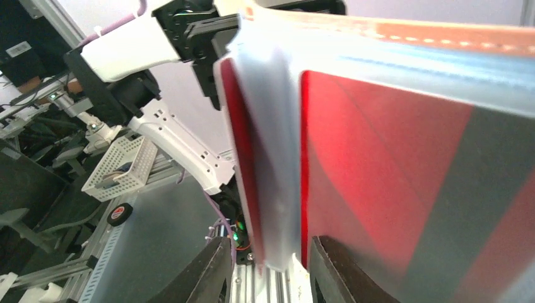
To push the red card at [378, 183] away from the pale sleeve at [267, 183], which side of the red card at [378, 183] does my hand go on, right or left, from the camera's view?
Left.
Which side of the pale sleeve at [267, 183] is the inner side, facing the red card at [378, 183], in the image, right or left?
Right.
